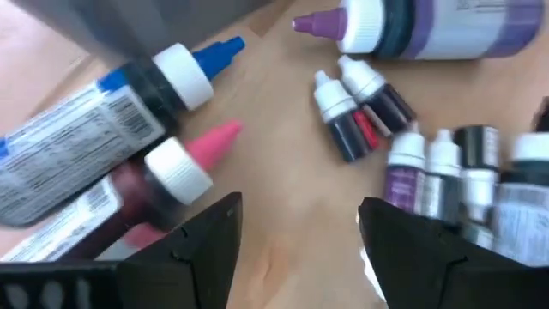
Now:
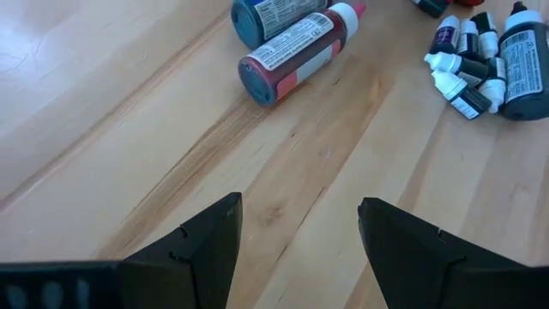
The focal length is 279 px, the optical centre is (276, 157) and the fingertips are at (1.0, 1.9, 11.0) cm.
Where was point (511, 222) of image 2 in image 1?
out of view
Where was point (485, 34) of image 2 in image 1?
[474, 174]
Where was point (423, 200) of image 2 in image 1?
out of view
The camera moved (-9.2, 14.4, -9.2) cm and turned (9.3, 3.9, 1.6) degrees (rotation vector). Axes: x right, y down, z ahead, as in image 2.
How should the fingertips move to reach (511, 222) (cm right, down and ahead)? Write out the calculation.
Same point in image 1: out of view, so can't triangulate
Estimated depth: about 19.5 cm
Right of the camera: about 16.7 cm
Down from the camera: about 4.7 cm
From the fingertips = (right, down, depth) - fingertips = (16.7, 4.7, 19.5) - (1.0, 1.9, 11.0) = (15.7, 2.8, 8.5) cm
Between the fingers? no
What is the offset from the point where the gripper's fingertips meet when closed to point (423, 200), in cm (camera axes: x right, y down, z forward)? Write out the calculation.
Same point in image 1: out of view, so can't triangulate
Estimated depth: about 19.0 cm
Right of the camera = (x - centre x) * depth / focal length = (423 - 276) * 19.0 / 279 = 10.0 cm
Down from the camera = (y - centre y) * depth / focal length = (200 - 157) * 19.0 / 279 = 2.9 cm
From the fingertips = (right, down, depth) - fingertips = (10.0, 2.9, 19.0) - (1.0, 1.9, 11.0) = (9.0, 1.0, 8.0) cm
Between the fingers? no
